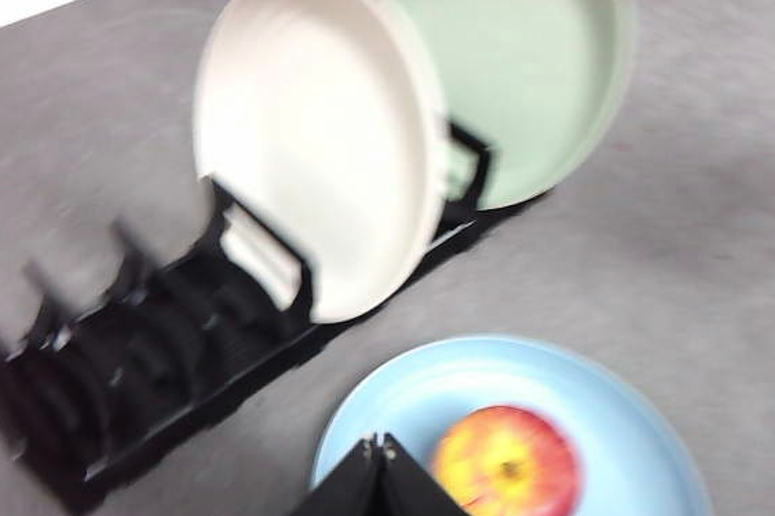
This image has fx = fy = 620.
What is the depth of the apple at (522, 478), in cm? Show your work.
Real span ~ 6.2 cm
Endpoints: (454, 425), (570, 515)
Span in the image = sqrt((570 - 454)**2 + (515 - 425)**2) = 147 px
Depth = focal length * real span / span in the image = 620 * 6.2 / 147 = 26.1 cm
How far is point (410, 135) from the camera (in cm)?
34.1
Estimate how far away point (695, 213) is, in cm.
48.9
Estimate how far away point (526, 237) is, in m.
0.47
